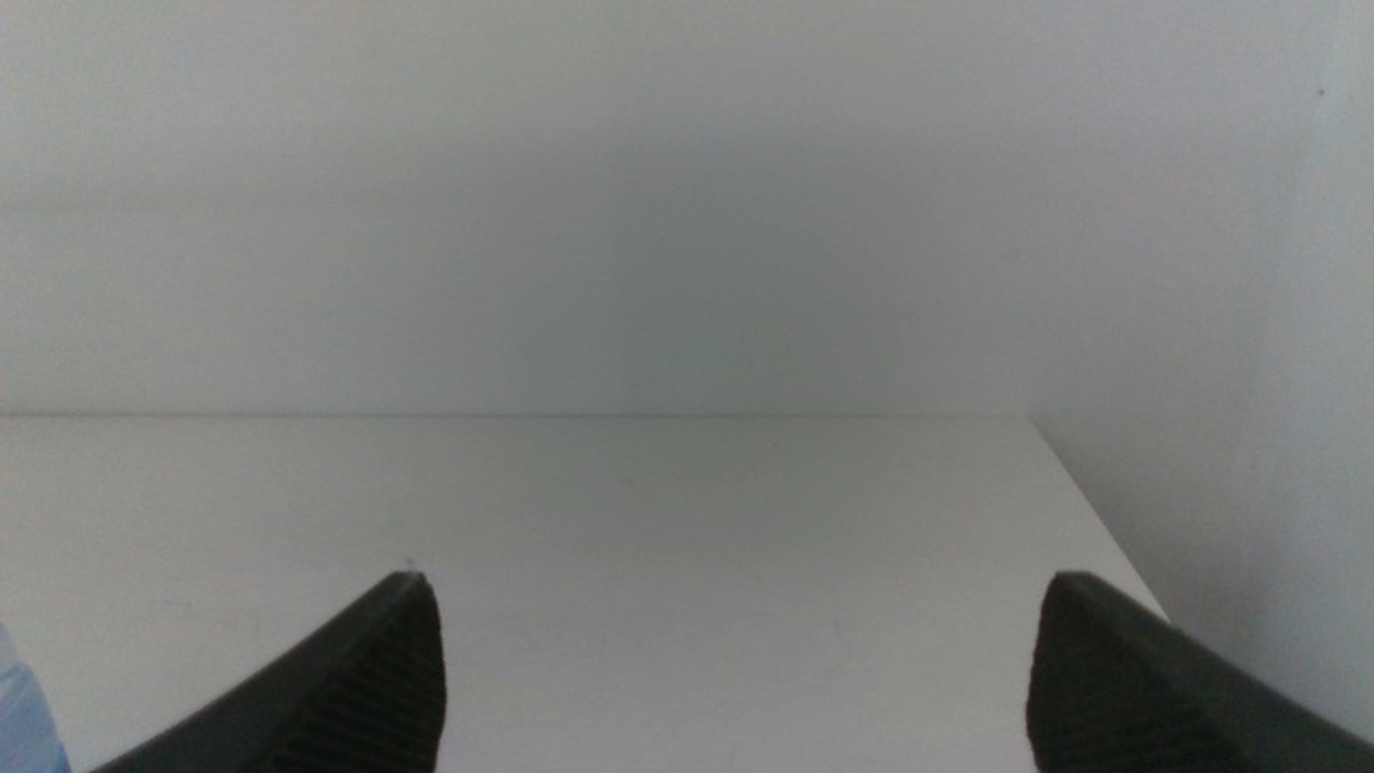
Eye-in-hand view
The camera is 27.3 centimeters above the table.
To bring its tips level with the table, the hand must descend 19.8 centimeters.
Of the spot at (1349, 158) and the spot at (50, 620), the spot at (50, 620) is lower.
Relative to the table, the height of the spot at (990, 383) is 3.0 centimeters.
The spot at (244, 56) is 23.7 centimeters above the table.
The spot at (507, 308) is 8.0 centimeters above the table.
